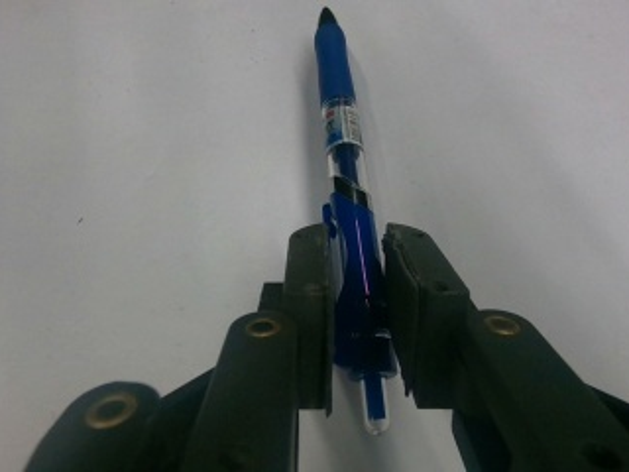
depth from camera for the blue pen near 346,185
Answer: 105 mm
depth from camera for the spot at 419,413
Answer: 95 mm
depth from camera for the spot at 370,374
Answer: 88 mm
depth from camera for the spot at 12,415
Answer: 118 mm
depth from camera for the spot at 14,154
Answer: 163 mm
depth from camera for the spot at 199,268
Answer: 133 mm
